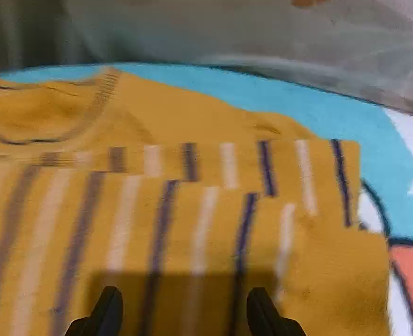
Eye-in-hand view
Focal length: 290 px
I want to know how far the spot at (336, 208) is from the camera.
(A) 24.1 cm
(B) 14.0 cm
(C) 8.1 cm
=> B
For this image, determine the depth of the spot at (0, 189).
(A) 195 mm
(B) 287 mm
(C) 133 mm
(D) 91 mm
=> C
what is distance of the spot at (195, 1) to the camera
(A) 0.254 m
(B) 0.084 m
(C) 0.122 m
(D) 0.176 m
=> D
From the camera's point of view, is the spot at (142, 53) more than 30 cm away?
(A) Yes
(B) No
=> B
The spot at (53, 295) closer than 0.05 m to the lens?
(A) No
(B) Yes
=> A
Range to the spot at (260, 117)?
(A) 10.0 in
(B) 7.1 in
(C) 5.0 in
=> B
